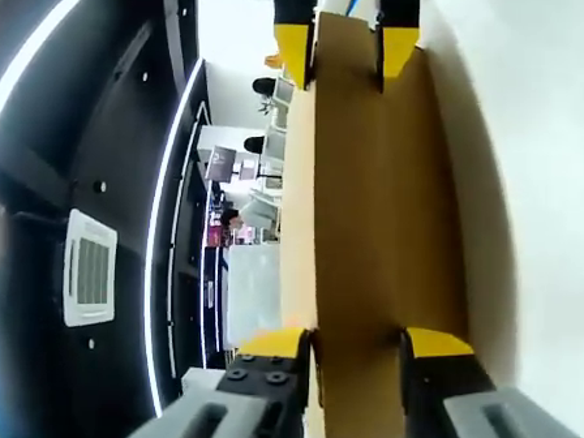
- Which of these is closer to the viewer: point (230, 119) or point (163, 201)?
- Point (163, 201).
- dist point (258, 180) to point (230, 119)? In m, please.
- 3.14 metres.
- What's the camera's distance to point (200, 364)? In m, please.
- 5.36 metres.
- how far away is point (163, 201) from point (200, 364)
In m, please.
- 3.61 metres.
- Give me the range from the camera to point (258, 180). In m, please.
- 3.65 metres.
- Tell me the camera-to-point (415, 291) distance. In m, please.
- 0.13 metres.
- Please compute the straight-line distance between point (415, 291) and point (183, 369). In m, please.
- 6.04 metres.
